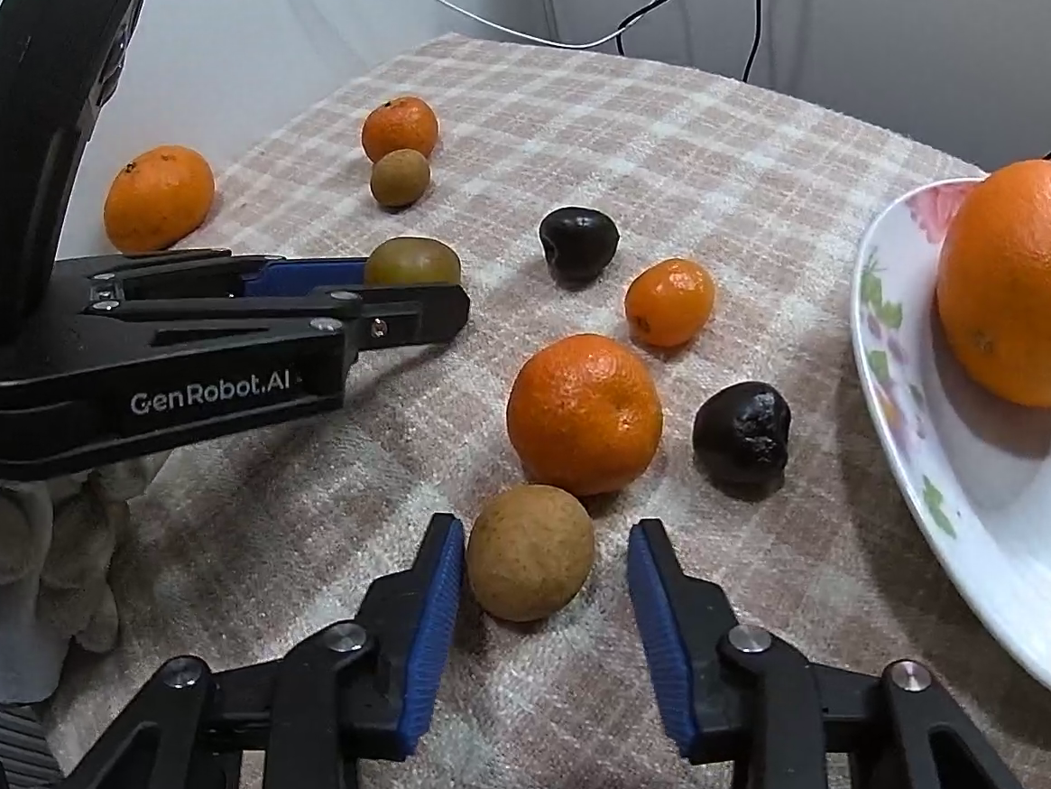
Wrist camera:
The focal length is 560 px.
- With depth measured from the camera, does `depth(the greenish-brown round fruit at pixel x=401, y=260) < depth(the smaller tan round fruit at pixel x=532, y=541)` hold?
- No
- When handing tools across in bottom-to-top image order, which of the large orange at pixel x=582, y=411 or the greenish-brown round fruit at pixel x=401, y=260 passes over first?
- The large orange
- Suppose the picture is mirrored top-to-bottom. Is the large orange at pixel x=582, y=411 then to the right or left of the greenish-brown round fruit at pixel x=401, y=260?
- Right
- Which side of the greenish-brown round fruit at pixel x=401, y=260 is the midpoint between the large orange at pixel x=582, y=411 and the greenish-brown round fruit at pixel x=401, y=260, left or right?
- Right
